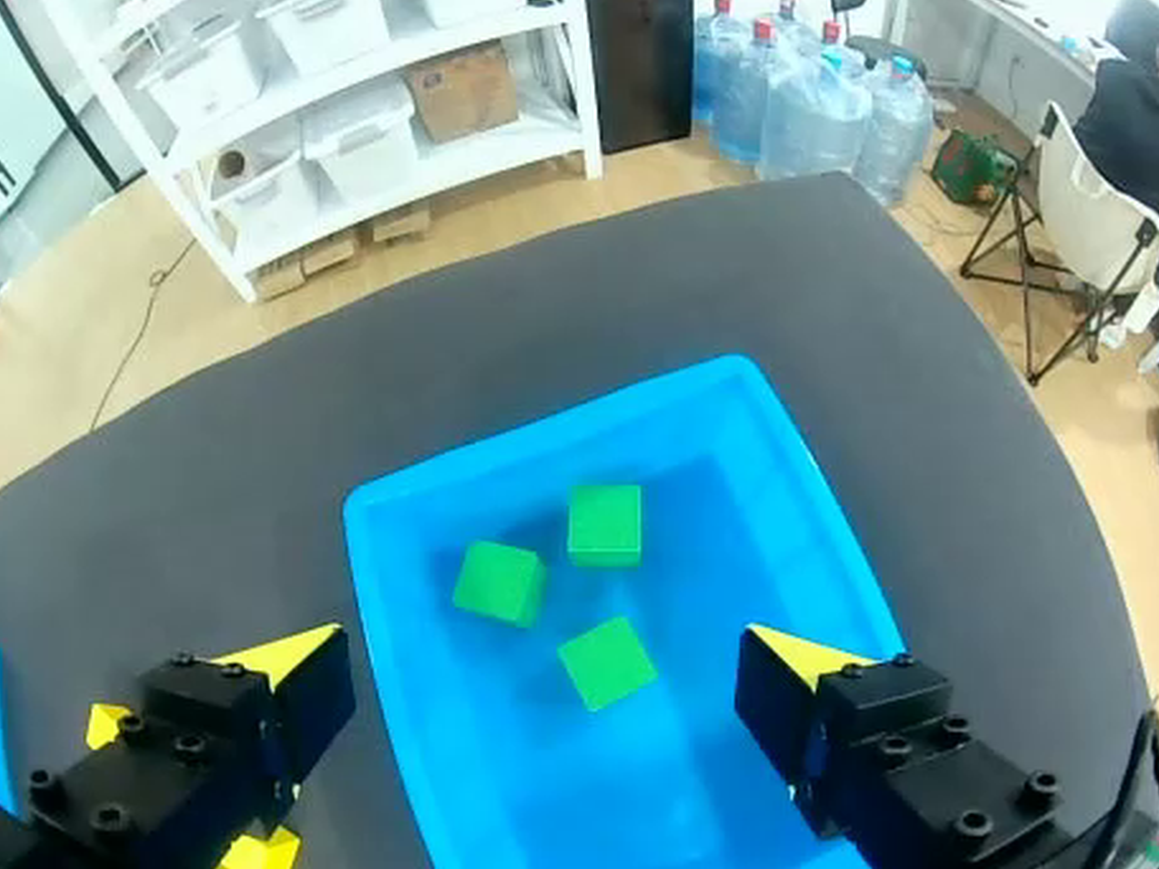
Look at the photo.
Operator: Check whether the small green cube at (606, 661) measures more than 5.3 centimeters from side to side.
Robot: No
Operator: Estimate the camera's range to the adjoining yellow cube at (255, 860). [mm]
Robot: About 164 millimeters
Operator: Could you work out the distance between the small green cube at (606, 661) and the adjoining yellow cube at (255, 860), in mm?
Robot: About 199 millimeters
